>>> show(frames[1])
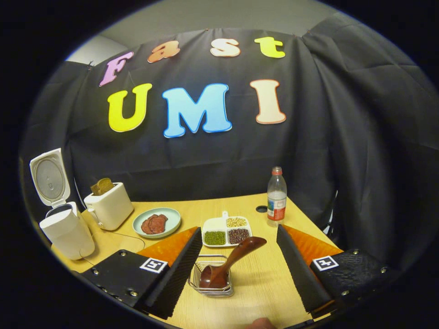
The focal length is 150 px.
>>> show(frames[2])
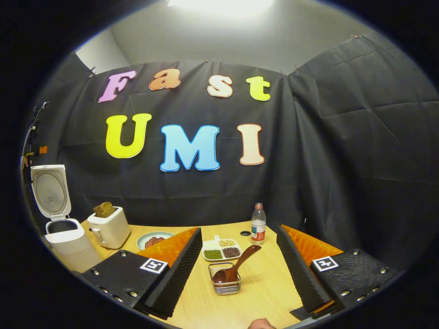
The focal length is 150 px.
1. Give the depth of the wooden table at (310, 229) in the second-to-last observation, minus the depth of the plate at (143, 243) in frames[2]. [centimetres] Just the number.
-16.3
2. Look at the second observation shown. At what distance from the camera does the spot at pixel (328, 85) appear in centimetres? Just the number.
61.5
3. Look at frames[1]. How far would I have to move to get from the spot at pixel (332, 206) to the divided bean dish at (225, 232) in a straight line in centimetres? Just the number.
62.2
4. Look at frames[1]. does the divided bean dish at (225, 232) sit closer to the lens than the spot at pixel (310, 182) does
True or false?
true
